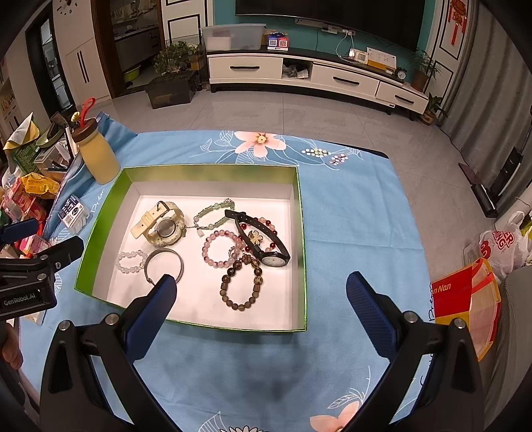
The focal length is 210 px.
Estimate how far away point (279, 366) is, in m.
0.20
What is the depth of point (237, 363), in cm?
19.6
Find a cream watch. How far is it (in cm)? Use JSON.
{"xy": [169, 230], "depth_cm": 27.3}
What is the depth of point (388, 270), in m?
0.26
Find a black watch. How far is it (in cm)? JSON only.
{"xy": [274, 258], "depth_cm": 25.1}
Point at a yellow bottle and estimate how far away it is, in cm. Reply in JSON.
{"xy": [102, 164], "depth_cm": 31.7}
